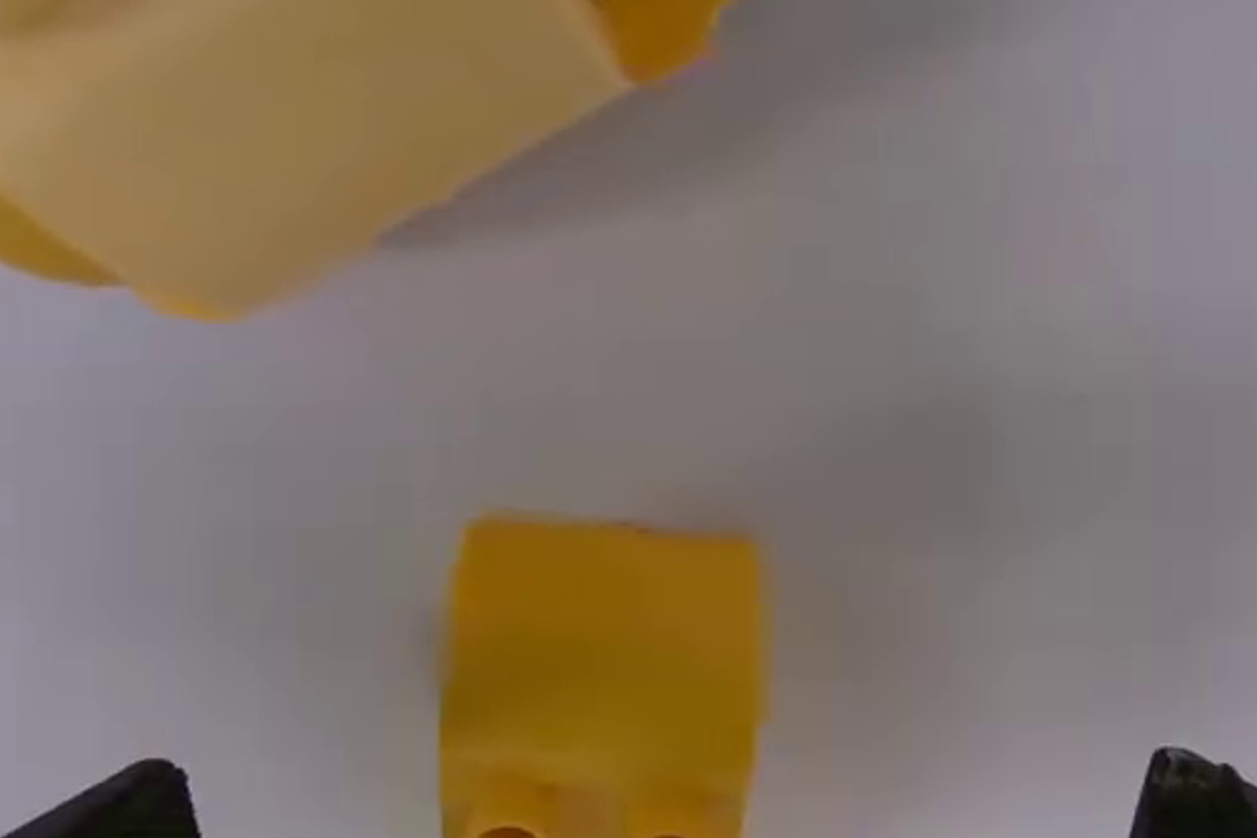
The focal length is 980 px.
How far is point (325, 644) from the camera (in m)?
0.113
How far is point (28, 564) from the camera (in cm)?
10.7
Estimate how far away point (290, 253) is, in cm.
6.2
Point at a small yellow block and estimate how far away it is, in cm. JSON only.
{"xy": [599, 719], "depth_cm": 9.1}
